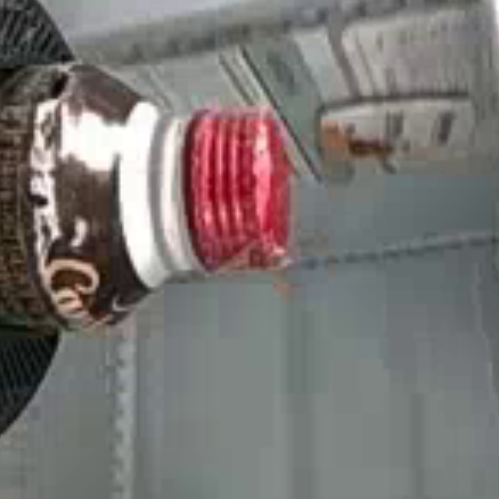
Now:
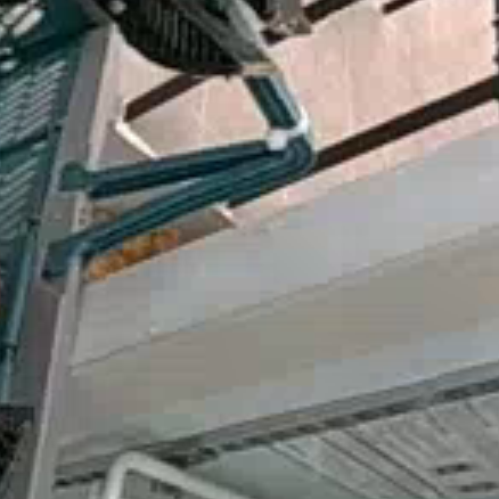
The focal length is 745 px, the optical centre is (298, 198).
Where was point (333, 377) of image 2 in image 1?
out of view
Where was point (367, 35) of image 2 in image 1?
out of view
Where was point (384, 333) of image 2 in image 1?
out of view
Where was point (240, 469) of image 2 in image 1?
out of view
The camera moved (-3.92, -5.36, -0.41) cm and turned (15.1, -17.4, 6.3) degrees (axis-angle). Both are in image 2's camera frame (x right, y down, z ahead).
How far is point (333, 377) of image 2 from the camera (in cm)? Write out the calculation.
Same point in image 1: out of view, so can't triangulate
Depth by eye ≈ 29.1 cm
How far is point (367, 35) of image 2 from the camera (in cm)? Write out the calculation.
Same point in image 1: out of view, so can't triangulate
Depth by eye ≈ 265.8 cm
